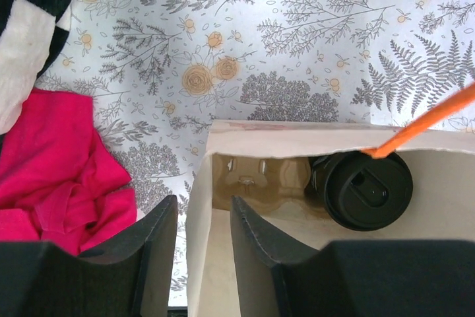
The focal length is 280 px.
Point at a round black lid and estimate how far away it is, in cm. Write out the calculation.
Pixel: (369, 185)
Opposite edges: (325, 191), (412, 191)
Apparent size = 412 - 325 = 87 px
True size ≈ 7.9 cm
Distance from the camera = focal length · true size / apparent size = 280 · 7.9 / 87 = 25.4 cm
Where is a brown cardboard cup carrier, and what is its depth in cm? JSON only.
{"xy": [255, 168], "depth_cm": 38.4}
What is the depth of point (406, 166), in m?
0.27
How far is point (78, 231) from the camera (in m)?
0.37
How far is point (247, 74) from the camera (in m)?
0.37
